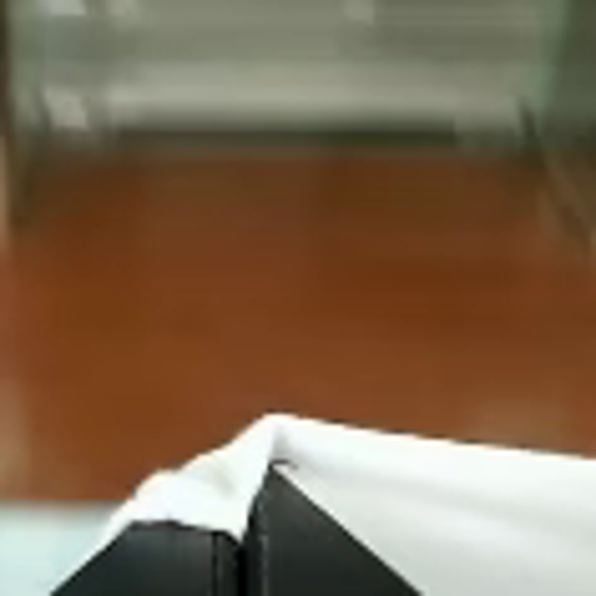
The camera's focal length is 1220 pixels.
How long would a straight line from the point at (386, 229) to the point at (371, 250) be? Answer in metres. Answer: 0.047 m
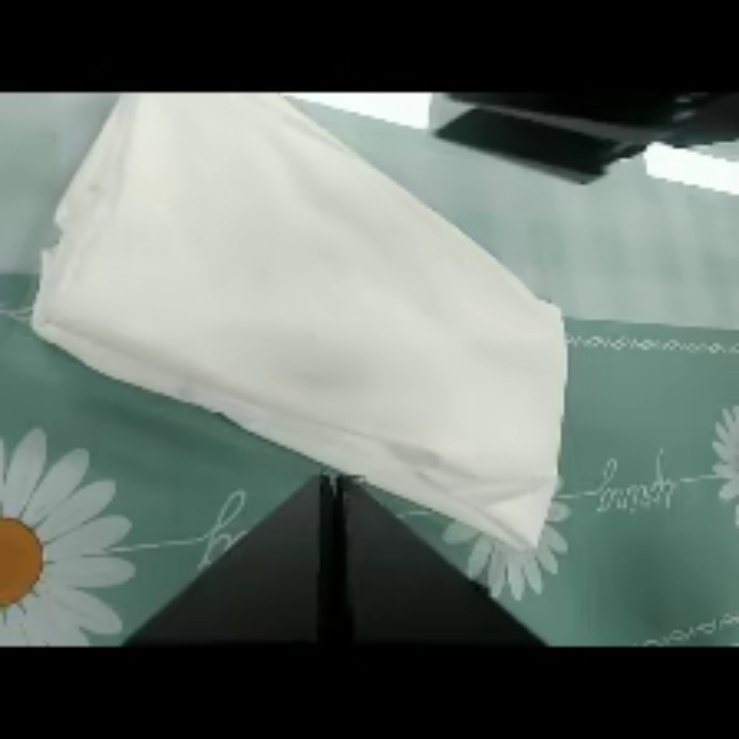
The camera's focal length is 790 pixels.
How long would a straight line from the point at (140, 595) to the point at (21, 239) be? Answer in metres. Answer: 0.178 m
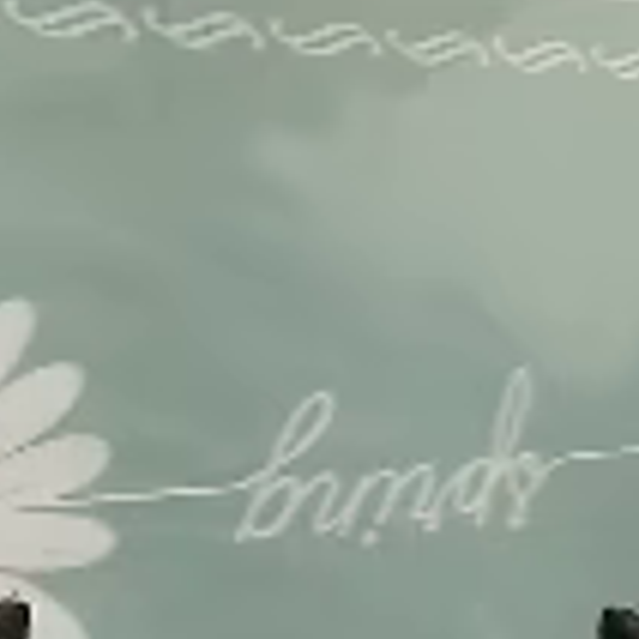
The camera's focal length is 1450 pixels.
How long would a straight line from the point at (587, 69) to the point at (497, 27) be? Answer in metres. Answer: 0.034 m
